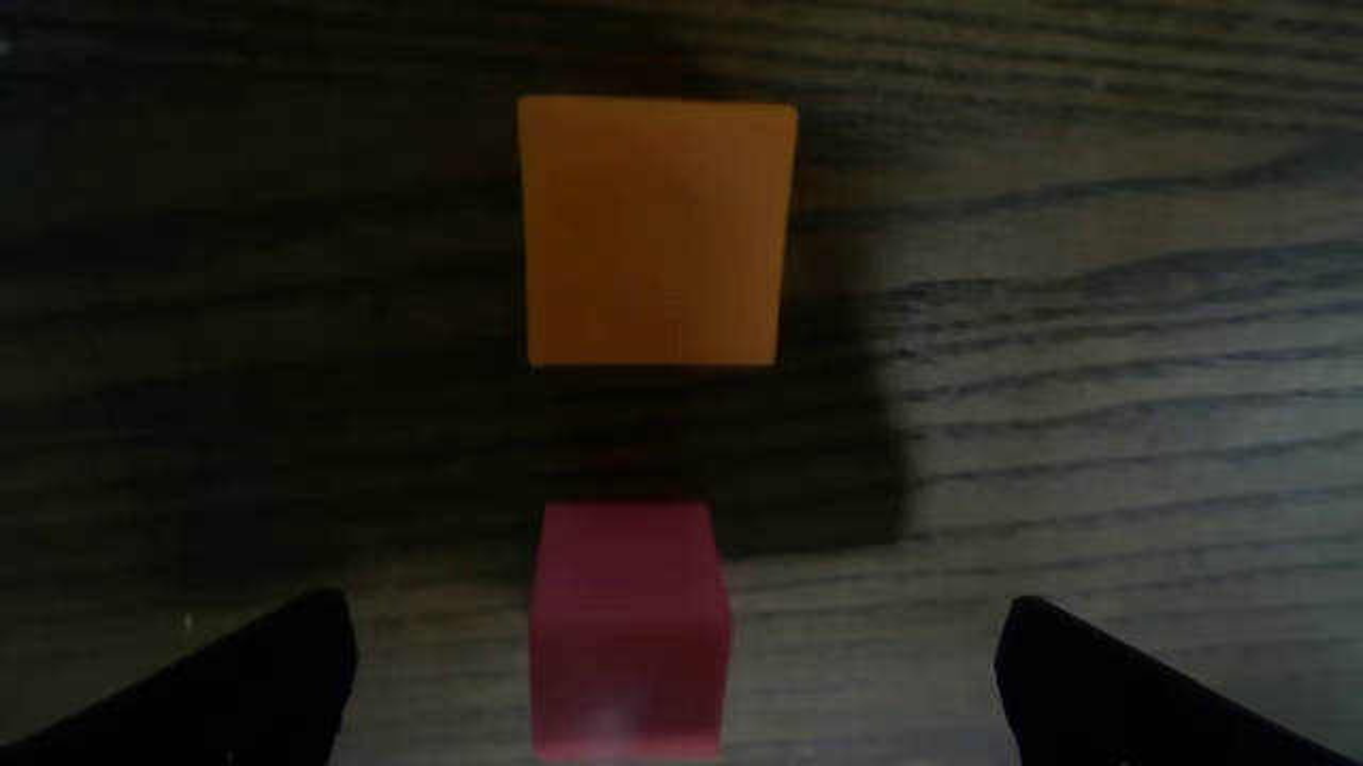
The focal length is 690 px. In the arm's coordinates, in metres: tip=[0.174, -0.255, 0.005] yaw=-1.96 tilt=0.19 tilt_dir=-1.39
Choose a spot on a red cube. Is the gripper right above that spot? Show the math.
Red cube: pixel (629, 626)
Where the gripper would land: (668, 639)
Offset right in the image ≈ -0.005 m
Offset up in the image ≈ 0.011 m
Image right, in the arm's axes = (cos(yaw), sin(yaw)) = (cos(-1.96), sin(-1.96)) = (-0.379, -0.925)
Image up, in the arm's axes = (-sin(yaw), cos(yaw)) = (0.925, -0.379)
Move = offset right × image right + offset up × image up = -0.005 × (-0.379, -0.925) + 0.011 × (0.925, -0.379) = (0.012, 0.000) m
Goal = tip + move = (0.174, -0.255) + (0.012, 0.000) = (0.186, -0.255) m
Distance to move = √(0.012² + 0.000²) = 0.012 m
Lined up (within 0.02 m)? 0.012 < 0.02, so yes
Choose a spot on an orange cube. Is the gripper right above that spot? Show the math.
Orange cube: pixel (654, 230)
Where the gripper would land: (668, 639)
Offset right in the image ≈ -0.002 m
Offset up in the image ≈ 0.058 m
Image right, in the arm's axes = (cos(yaw), sin(yaw)) = (cos(-1.96), sin(-1.96)) = (-0.379, -0.925)
Image up, in the arm's axes = (-sin(yaw), cos(yaw)) = (0.925, -0.379)
Move = offset right × image right + offset up × image up = -0.002 × (-0.379, -0.925) + 0.058 × (0.925, -0.379) = (0.054, -0.020) m
Goal = tip + move = (0.174, -0.255) + (0.054, -0.020) = (0.228, -0.275) m
Distance to move = √(0.054² + (-0.020)²) = 0.058 m
Lined up (within 0.02 m)? 0.058 ≥ 0.02, so no
